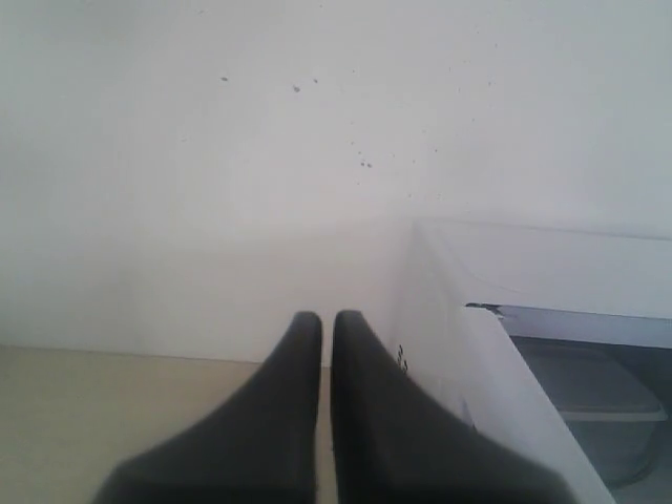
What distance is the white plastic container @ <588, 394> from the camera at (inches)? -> 23.1 in.
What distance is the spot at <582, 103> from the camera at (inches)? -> 26.1 in.
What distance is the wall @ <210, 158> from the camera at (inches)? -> 26.8 in.
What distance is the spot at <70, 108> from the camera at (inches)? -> 25.9 in.
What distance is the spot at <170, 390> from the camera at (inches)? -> 28.3 in.
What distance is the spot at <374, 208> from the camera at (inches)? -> 27.7 in.
